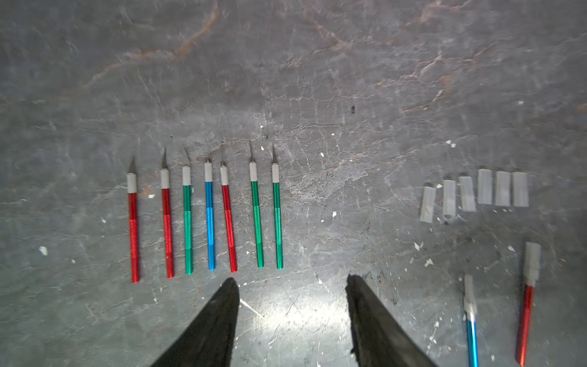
In the gripper's frame, what is the left/right and up/down move toward the red knife located at <526, 317>? Answer in a sentence.
Aligning the claw with the red knife located at <526, 317> in the gripper's own frame takes 29.2 centimetres to the right and 17.8 centimetres down.

Where does the blue knife located at <470, 321> sit, left or right, with respect to the gripper? Answer in a sentence.
The lateral correction needed for the blue knife located at <470, 321> is to the right.

